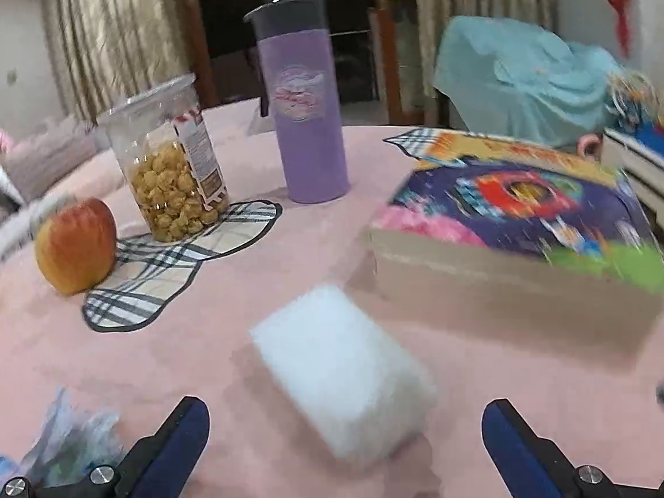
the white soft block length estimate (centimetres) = 7.9
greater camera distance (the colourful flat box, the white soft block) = colourful flat box
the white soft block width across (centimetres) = 4.8
